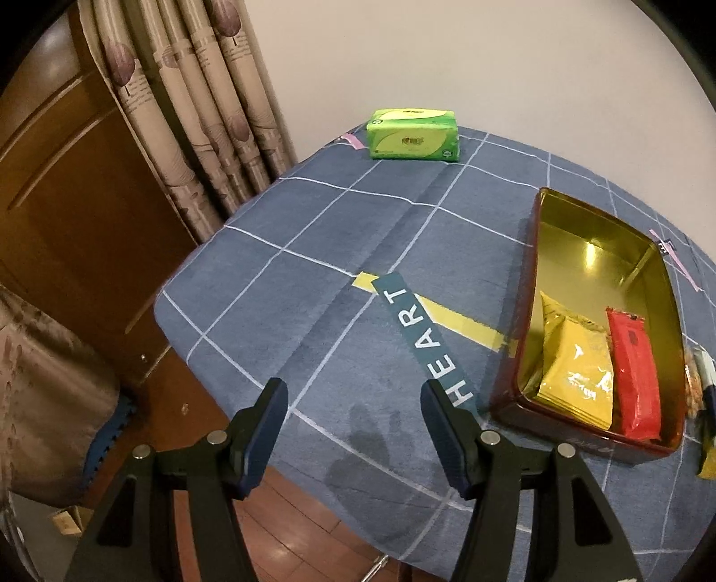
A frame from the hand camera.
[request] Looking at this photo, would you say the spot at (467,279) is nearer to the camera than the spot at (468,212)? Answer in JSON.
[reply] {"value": true}
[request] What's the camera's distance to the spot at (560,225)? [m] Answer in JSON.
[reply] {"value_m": 0.242}
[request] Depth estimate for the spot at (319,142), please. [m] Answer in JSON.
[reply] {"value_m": 0.700}
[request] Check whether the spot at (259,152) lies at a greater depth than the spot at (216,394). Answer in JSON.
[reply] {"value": true}
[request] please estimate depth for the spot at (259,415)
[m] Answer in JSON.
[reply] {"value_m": 0.084}
